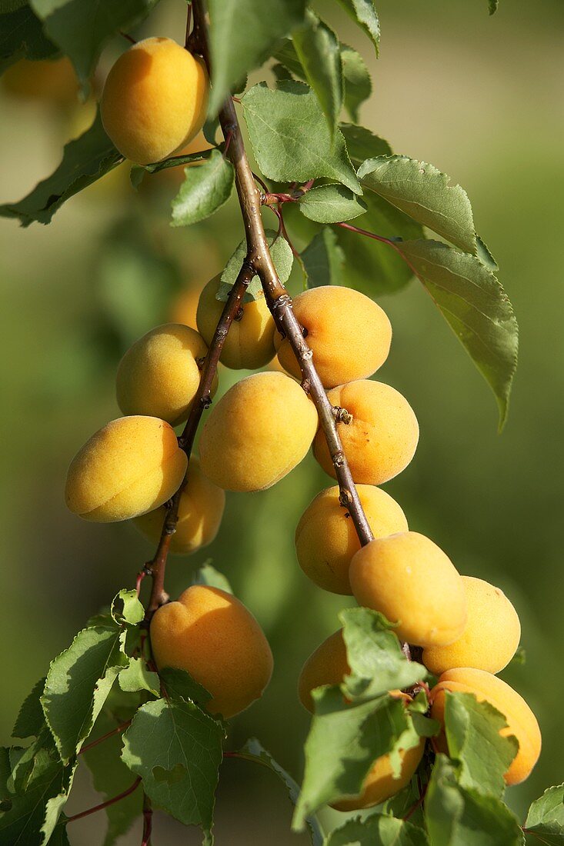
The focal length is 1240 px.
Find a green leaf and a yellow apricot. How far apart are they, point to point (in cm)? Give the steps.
Green leaf: pixel (470, 310), depth ≈ 44.2 cm
Yellow apricot: pixel (213, 647), depth ≈ 42.0 cm
Difference in the image plane ≈ 14.7 cm
Depth difference = 44.2 − 42.0 = 2.2 cm
Distance = √(difference in the image plane² + depth difference²) = √(14.7² + 2.2²) = 14.9 cm
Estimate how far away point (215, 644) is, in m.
0.421
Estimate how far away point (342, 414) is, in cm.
41.5
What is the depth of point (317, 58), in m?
0.363
